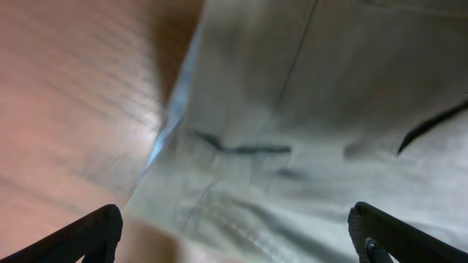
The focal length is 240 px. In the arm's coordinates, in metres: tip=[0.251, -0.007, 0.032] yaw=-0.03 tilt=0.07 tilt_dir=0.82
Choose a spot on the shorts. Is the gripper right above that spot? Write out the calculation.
Shorts: at (307, 109)
Where the gripper would land: (230, 158)
Gap right in the picture ~ 0.041 m
Gap up in the picture ~ 0.030 m
Picture right, in the arm's axes = (cos(yaw), sin(yaw)) = (cos(-0.03), sin(-0.03)) = (1.000, -0.030)
Picture up, in the arm's axes = (-sin(yaw), cos(yaw)) = (0.030, 1.000)
Move = gap right * picture right + gap up * picture up = 0.041 * (1.000, -0.030) + 0.030 * (0.030, 1.000) = (0.042, 0.029) m
Target = tip + move = (0.251, -0.007) + (0.042, 0.029) = (0.293, 0.022) m
Length of the move = sqrt(0.042**2 + 0.029**2) = 0.051 m
Lined up (within 0.02 m)? 0.051 >= 0.02, so no
